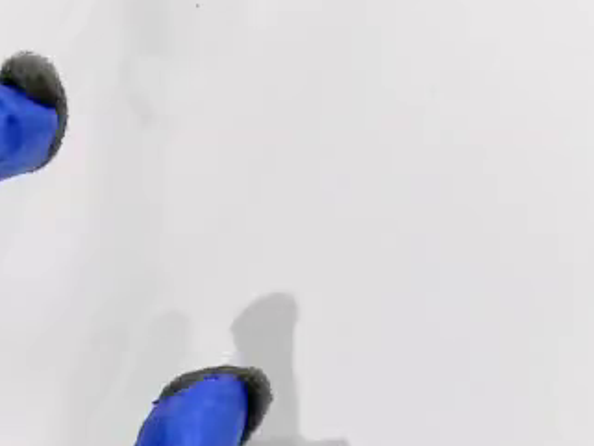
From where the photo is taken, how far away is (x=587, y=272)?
0.443ft

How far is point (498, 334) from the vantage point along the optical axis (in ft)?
0.465

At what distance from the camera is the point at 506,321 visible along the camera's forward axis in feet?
0.464

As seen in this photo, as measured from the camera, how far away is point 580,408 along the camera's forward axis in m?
0.129

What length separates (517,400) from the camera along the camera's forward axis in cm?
13.6

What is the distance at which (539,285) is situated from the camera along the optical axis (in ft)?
0.458

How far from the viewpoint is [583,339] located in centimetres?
13.2
